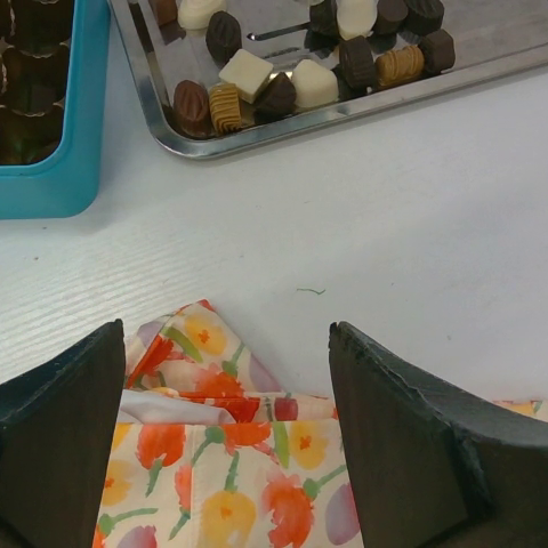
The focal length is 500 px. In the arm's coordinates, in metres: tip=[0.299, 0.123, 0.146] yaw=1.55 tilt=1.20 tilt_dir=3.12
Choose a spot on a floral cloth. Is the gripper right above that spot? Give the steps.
Floral cloth: pixel (231, 484)
Where the gripper would land: (226, 378)
Error right in the picture ≈ 0.002 m
Error up in the picture ≈ -0.053 m
Picture right, in the arm's axes = (cos(yaw), sin(yaw)) = (cos(1.55), sin(1.55)) = (0.021, 1.000)
Picture up, in the arm's axes = (-sin(yaw), cos(yaw)) = (-1.000, 0.021)
Move = error right * picture right + error up * picture up = 0.002 * (0.021, 1.000) + (-0.053) * (-1.000, 0.021) = (0.053, 0.001) m
Target = tip + move = (0.299, 0.123) + (0.053, 0.001) = (0.352, 0.124) m
Length of the move = sqrt(0.053^2 + 0.001^2) = 0.053 m
Lined up (within 0.02 m)? 0.053 >= 0.02, so no
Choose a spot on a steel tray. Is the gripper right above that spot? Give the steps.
Steel tray: pixel (516, 34)
Where the gripper would land: (226, 378)
Error right in the picture ≈ 0.207 m
Error up in the picture ≈ 0.242 m
Picture right, in the arm's axes = (cos(yaw), sin(yaw)) = (cos(1.55), sin(1.55)) = (0.021, 1.000)
Picture up, in the arm's axes = (-sin(yaw), cos(yaw)) = (-1.000, 0.021)
Move = error right * picture right + error up * picture up = 0.207 * (0.021, 1.000) + 0.242 * (-1.000, 0.021) = (-0.238, 0.212) m
Target = tip + move = (0.299, 0.123) + (-0.238, 0.212) = (0.061, 0.335) m
Length of the move = sqrt((-0.238)^2 + 0.212^2) = 0.319 m
Lined up (within 0.02 m)? 0.319 >= 0.02, so no
